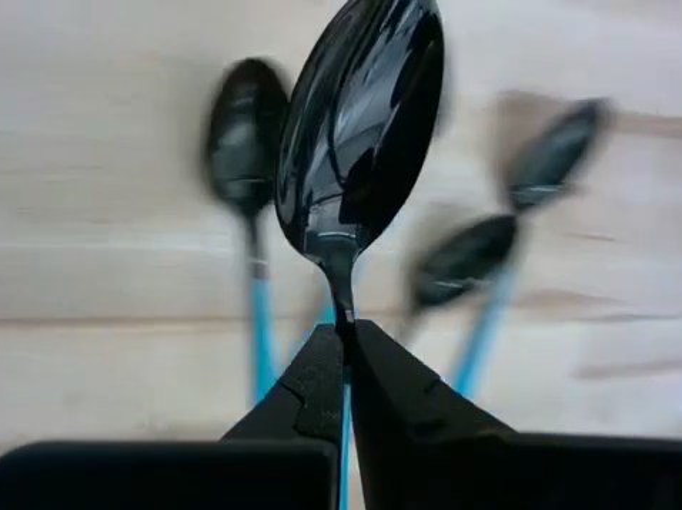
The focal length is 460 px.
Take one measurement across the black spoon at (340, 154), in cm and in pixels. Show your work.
Real size ~ 3.6 cm
Edges: (283, 135), (415, 179)
Size in the image = sqrt((415 - 283)**2 + (179 - 135)**2) = 139 px
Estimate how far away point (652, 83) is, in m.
0.258
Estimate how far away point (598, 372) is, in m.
0.316
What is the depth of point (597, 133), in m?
0.221
